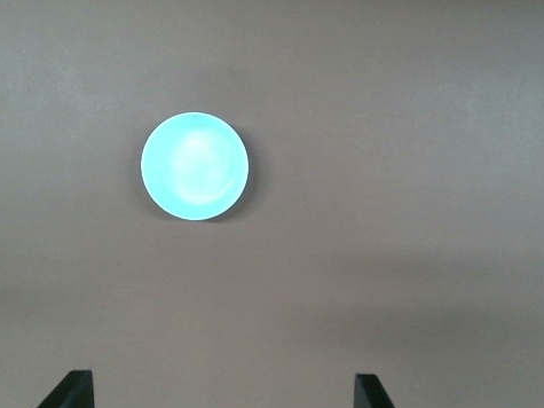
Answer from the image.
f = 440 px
- distance from camera to the blue bowl? Report lengths in cm.
- approximately 53.1 centimetres
- Need depth of the surface at <352, 130> from the camera. Report lengths in cm.
- approximately 54.2 centimetres
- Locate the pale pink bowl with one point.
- not visible
- What depth does the camera see the surface at <387, 330> at? Report lengths in cm.
- approximately 56.7 centimetres
